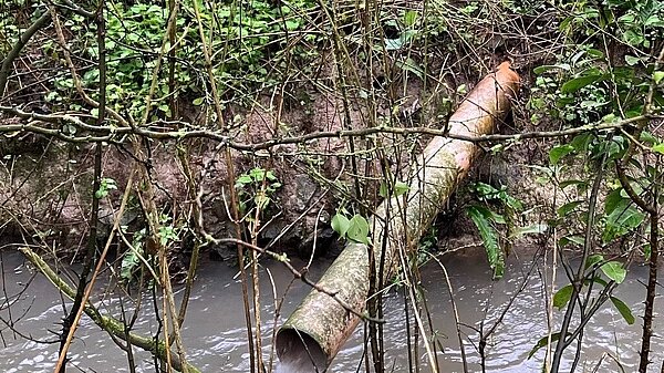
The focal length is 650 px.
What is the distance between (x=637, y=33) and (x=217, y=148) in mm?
1444

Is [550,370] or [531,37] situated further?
[531,37]

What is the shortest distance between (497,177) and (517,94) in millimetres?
716

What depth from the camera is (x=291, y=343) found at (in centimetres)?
273

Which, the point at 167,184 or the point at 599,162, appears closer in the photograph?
the point at 599,162

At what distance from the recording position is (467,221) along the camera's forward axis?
5270 mm

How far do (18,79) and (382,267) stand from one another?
358 cm

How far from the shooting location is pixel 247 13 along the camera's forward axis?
522 cm

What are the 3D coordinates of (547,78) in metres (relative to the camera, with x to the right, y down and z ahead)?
(1.77, -0.89, 5.39)

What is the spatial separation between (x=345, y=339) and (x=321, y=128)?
2.78m

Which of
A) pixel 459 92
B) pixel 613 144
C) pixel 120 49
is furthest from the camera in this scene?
pixel 120 49

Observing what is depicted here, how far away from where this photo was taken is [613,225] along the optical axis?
188 cm

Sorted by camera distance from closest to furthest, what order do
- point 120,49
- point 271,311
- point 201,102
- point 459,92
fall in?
point 459,92 → point 201,102 → point 271,311 → point 120,49

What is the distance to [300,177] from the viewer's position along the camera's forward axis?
5195 mm

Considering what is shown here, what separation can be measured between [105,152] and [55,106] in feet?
2.03

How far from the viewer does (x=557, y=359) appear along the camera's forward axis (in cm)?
171

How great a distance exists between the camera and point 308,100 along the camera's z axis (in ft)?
17.9

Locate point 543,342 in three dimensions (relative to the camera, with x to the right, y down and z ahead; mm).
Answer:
(658, 485, 2033)

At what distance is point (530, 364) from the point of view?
144 inches

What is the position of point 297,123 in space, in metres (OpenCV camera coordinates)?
(-0.29, -0.52, 5.43)

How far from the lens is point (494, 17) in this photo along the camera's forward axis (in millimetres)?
5344

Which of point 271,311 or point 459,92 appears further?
point 271,311

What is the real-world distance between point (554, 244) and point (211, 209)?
3.52m
